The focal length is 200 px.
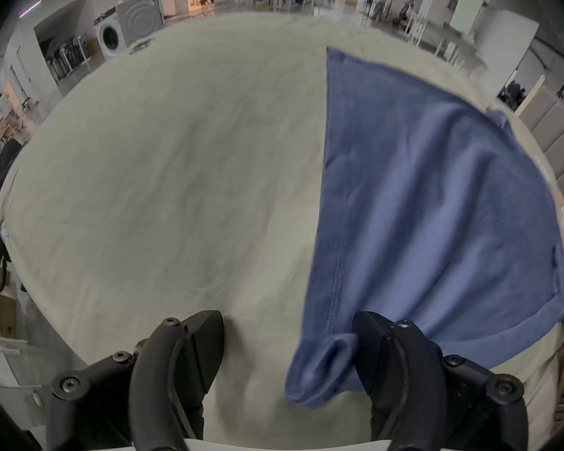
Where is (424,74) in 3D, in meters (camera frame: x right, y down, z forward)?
(0.343, -0.369, 0.303)

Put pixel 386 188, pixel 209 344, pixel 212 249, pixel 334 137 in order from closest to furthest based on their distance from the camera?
pixel 209 344 < pixel 212 249 < pixel 386 188 < pixel 334 137

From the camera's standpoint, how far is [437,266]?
0.13m

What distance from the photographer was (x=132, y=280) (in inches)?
4.27

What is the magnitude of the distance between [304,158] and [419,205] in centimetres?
11.9

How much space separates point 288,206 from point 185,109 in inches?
6.59

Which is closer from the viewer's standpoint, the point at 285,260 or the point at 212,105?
the point at 285,260

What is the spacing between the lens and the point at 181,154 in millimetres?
152

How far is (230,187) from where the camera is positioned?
0.14 metres

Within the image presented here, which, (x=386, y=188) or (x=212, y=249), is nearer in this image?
(x=212, y=249)

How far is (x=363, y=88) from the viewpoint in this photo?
0.698 feet

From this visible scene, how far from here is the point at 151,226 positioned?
0.12m

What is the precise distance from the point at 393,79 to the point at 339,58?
0.10 m

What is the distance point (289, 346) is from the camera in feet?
0.33

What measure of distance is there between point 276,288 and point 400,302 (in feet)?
0.33

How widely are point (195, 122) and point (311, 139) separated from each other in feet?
0.38

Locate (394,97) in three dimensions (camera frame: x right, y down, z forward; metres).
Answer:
(0.155, -0.180, 0.211)

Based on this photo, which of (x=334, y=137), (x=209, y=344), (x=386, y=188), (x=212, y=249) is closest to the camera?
(x=209, y=344)

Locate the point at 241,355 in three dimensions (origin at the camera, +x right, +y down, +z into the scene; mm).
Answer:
(-24, 76, 100)

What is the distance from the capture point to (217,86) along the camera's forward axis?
201mm

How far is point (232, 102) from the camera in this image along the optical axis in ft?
0.61

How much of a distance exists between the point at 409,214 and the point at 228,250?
0.506 ft

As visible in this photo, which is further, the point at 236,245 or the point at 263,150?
the point at 263,150
